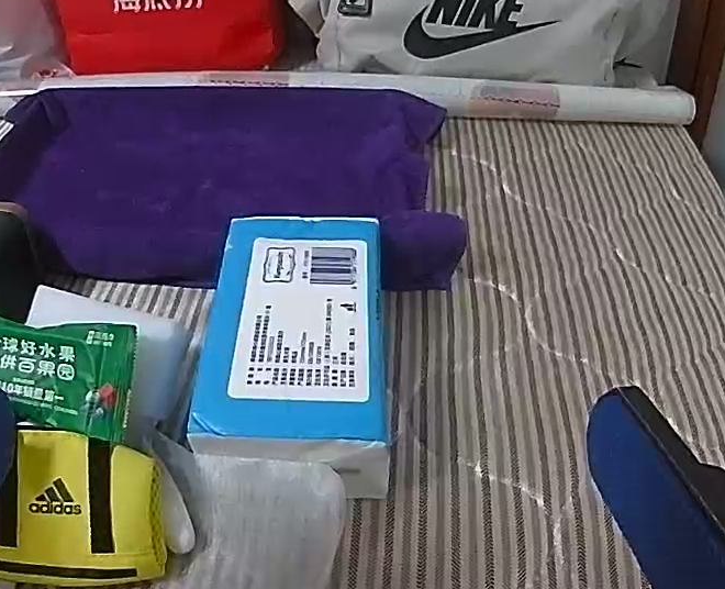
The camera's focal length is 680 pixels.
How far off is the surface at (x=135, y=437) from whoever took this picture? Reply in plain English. Looking through the camera, the surface at (x=135, y=437) is about 31.3 centimetres away.
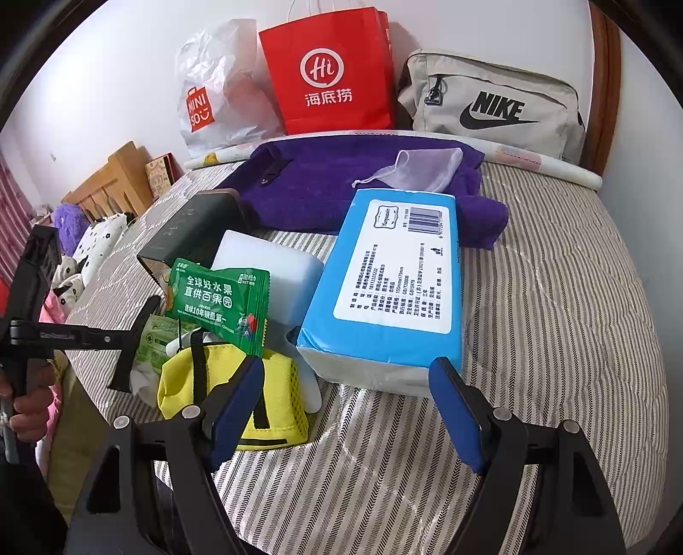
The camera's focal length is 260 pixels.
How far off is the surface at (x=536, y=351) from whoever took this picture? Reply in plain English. Looking through the camera, the surface at (x=536, y=351) is about 16.6 centimetres away.
